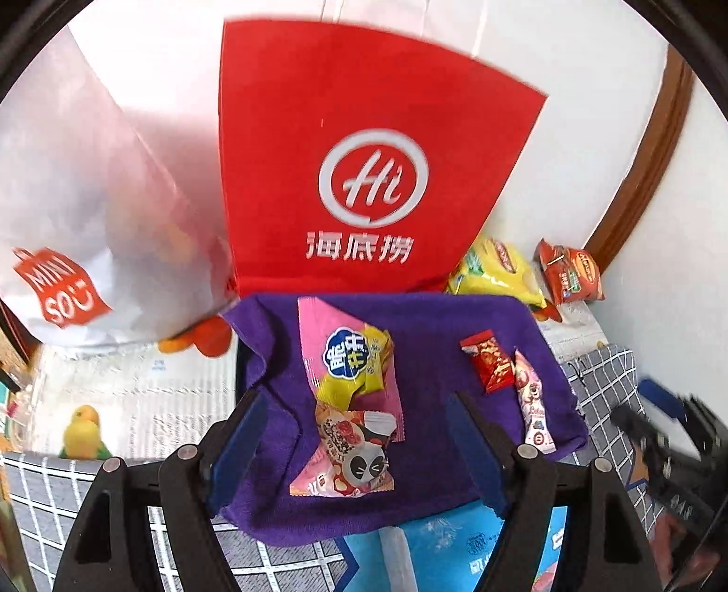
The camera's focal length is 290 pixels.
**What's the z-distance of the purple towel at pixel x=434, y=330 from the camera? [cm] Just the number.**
31.3

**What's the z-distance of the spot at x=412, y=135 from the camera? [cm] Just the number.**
18.0

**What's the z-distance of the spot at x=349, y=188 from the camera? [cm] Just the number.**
20.7

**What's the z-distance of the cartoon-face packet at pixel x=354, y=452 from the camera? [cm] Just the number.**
15.0

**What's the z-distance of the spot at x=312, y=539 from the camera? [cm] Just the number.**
13.5

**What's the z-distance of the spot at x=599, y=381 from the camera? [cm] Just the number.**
31.8

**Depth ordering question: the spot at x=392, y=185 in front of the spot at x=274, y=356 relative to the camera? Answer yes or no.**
yes

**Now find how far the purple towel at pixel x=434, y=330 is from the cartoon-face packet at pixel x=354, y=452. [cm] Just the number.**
19.1

